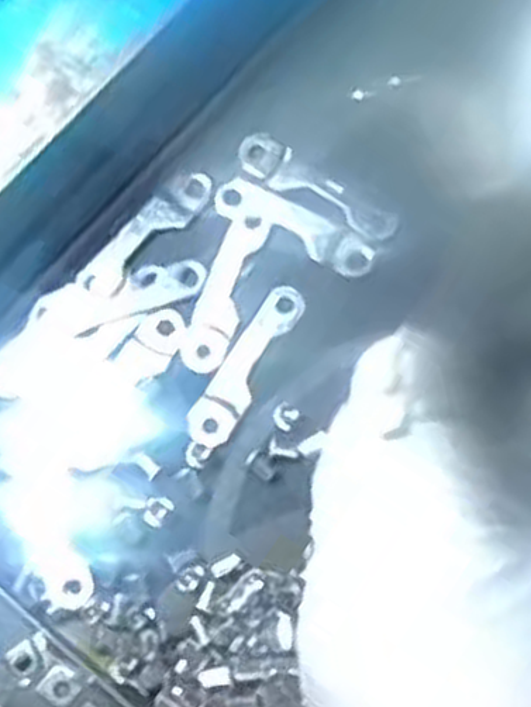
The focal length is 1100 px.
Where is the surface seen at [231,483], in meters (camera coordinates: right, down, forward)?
(-0.009, 0.033, 0.277)

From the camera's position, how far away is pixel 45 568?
0.890 feet

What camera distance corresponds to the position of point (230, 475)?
0.278m

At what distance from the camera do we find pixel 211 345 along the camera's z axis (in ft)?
0.943

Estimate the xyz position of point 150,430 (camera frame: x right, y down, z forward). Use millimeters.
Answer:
(-29, 20, 281)

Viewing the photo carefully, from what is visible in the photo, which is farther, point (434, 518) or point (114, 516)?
point (114, 516)

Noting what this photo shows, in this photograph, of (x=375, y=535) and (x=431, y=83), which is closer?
(x=375, y=535)

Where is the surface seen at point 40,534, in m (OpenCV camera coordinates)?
(-0.056, 0.045, 0.275)

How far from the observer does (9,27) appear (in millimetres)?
263

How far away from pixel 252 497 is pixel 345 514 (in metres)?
0.071

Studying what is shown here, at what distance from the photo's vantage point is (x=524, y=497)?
0.625ft

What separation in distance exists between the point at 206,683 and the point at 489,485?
0.339ft

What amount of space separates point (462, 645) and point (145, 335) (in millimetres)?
137

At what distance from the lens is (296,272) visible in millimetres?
293

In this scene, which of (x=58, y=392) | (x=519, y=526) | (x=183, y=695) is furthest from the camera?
(x=58, y=392)

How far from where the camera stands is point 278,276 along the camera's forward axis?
0.293m

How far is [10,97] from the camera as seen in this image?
261 millimetres

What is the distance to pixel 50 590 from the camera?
0.269 metres

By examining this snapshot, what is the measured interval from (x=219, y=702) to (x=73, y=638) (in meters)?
0.039

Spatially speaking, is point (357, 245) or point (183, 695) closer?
point (183, 695)

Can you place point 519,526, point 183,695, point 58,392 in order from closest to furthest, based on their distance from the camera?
point 519,526, point 183,695, point 58,392

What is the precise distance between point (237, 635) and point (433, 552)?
0.293 ft
